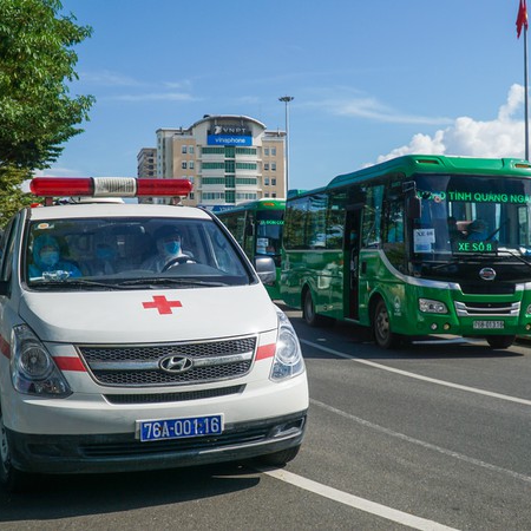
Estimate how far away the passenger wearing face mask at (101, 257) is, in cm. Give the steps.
Endpoints: (101, 242), (101, 275)
Real size ≈ 24.9 cm
Size in pixels = 275 − 242 = 33 px
Focal length ≈ 760 px
Distance = focal length × real size ÷ size in pixels = 760 × 24.9 ÷ 33 = 573.5 cm
